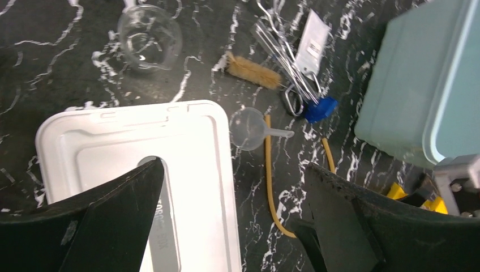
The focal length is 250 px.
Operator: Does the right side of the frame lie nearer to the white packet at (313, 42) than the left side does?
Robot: yes
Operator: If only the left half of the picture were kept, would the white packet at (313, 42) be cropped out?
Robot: yes
